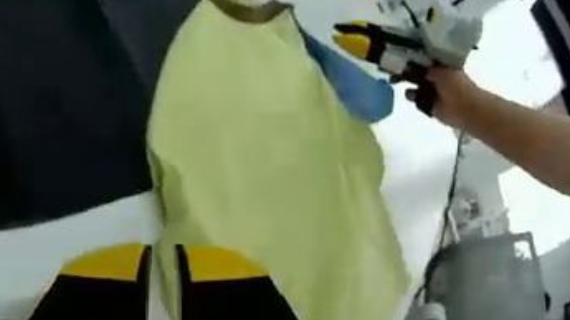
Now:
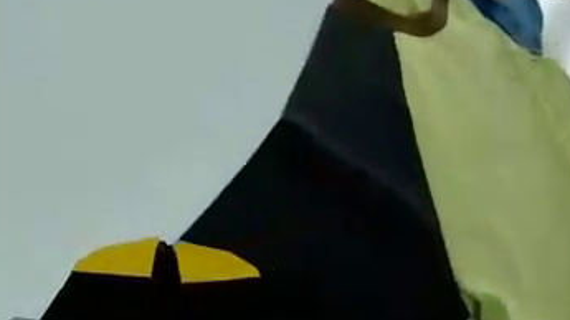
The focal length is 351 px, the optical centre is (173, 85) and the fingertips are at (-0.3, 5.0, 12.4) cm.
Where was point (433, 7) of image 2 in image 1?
[255, 9]
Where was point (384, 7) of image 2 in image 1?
out of view
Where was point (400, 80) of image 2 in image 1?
[186, 18]
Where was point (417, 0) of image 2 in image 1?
out of view
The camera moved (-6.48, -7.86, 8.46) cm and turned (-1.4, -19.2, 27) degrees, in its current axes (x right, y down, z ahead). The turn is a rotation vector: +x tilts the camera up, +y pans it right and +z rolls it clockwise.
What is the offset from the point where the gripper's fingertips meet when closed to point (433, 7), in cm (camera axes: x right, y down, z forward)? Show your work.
Match in image 1: (255, 9)
Lens distortion: too large to triangulate
Estimated depth ~ 21.8 cm
Right of the camera ~ 20.7 cm
Down from the camera ~ -6.2 cm
Offset = (right, down, depth) - fingertips = (20.7, -6.2, 21.8) - (-0.3, 5.0, 12.4) = (21.0, -11.2, 9.4) cm
Between the fingers? no
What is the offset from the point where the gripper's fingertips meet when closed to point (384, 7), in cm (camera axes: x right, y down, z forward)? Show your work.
Match in image 1: out of view, so can't triangulate
Estimated depth ~ 22.3 cm
Right of the camera ~ 15.6 cm
Down from the camera ~ -5.8 cm
Offset = (right, down, depth) - fingertips = (15.6, -5.8, 22.3) - (-0.3, 5.0, 12.4) = (15.9, -10.8, 9.9) cm
Between the fingers? no
